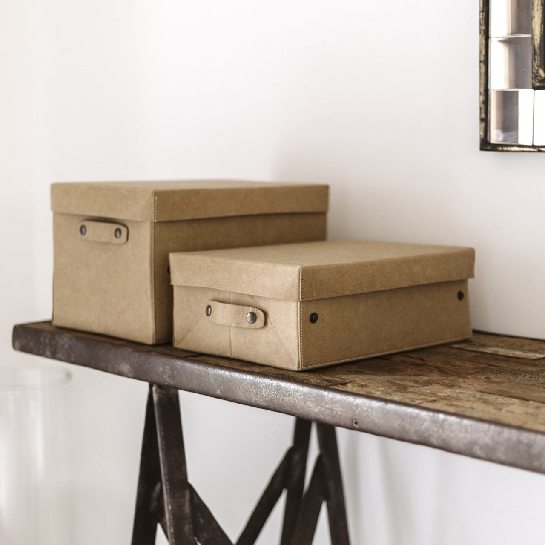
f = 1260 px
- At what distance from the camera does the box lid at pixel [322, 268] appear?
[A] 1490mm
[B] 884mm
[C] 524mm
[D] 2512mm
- [A] 1490mm
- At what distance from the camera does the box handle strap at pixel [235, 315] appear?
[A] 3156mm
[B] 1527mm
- [B] 1527mm
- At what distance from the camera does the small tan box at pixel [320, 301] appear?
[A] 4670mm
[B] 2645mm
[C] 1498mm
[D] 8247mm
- [C] 1498mm
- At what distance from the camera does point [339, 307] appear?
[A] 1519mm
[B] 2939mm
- [A] 1519mm
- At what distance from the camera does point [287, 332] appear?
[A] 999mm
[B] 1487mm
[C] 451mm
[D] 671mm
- [B] 1487mm
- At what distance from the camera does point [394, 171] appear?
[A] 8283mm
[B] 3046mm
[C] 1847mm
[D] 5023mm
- [C] 1847mm
